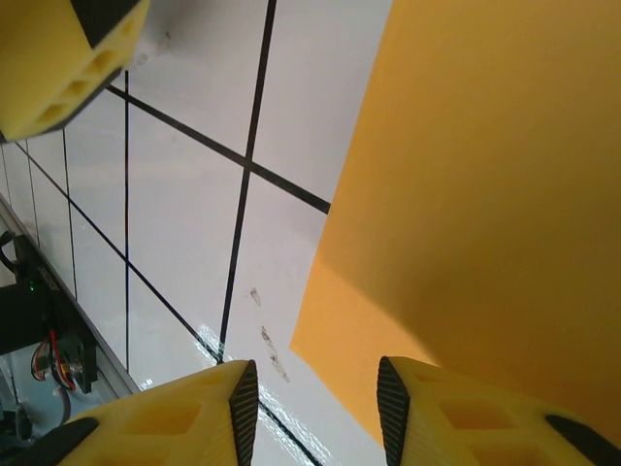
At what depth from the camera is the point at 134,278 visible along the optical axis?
0.778 ft

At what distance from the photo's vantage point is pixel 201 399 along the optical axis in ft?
0.230

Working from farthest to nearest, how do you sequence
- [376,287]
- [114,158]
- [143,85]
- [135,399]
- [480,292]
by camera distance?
[114,158]
[143,85]
[376,287]
[480,292]
[135,399]

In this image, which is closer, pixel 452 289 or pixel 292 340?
pixel 452 289

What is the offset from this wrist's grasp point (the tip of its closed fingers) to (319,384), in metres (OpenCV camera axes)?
(0.001, 0.020, 0.047)

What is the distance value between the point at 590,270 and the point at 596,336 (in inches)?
0.55

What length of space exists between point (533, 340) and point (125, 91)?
0.206 m

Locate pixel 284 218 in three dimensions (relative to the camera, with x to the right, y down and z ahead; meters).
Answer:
(-0.009, -0.006, 0.134)

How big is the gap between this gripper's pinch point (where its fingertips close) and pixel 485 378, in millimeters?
42

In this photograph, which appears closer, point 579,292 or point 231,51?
point 579,292

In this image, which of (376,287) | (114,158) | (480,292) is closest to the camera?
(480,292)

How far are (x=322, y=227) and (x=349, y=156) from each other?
2.5cm

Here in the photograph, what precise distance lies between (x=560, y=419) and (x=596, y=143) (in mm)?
50

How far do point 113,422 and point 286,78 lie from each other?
10.2 cm

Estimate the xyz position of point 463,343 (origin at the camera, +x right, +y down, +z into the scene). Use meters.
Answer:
(0.040, 0.027, 0.098)

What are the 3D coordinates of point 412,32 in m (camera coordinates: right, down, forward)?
(0.024, -0.049, 0.091)

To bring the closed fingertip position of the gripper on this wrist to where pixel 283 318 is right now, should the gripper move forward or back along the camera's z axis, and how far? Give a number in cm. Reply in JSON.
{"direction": "forward", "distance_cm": 5.3}

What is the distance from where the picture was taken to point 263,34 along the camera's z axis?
123 mm

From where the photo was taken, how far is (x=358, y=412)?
129 millimetres

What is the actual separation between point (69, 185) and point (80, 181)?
0.025 m

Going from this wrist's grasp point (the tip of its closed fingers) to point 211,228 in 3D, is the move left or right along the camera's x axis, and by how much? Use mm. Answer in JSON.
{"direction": "left", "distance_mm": 45}

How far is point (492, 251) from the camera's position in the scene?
8.9 centimetres

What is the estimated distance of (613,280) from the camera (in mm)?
74

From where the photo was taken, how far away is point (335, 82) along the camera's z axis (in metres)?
0.108

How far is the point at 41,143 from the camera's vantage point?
0.314 metres

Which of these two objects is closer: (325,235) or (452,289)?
(452,289)

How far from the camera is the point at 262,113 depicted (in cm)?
13.1
